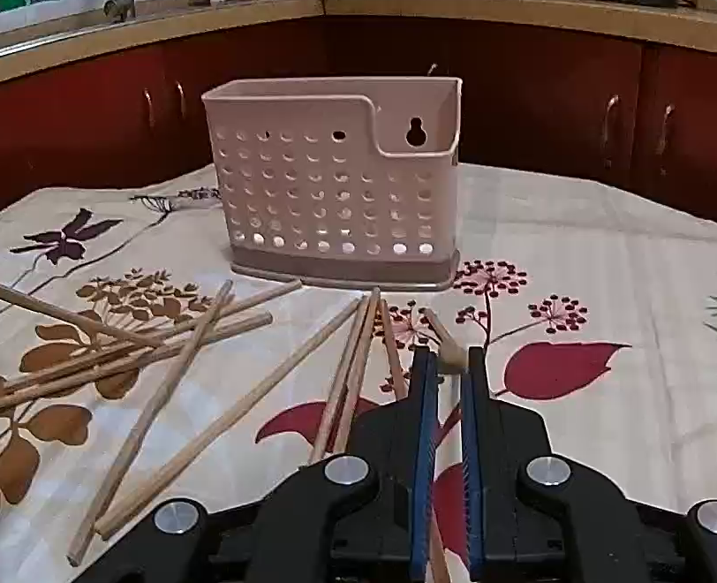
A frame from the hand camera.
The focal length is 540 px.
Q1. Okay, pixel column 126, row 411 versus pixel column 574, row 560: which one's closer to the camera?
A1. Closer: pixel column 574, row 560

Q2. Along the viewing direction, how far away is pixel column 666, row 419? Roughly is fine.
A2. It's 264 mm away.

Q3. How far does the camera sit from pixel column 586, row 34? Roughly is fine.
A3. Approximately 628 mm.

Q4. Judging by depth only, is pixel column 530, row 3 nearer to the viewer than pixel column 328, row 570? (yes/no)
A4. No.

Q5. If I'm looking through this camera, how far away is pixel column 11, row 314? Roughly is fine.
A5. Estimated at 411 mm.

